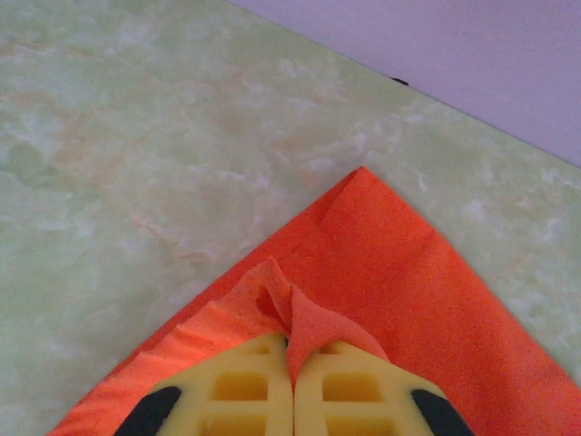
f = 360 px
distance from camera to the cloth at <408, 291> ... 27.1 cm
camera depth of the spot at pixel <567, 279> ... 29.8 cm
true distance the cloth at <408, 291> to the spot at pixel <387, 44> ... 20.3 cm
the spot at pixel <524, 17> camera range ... 23.3 cm
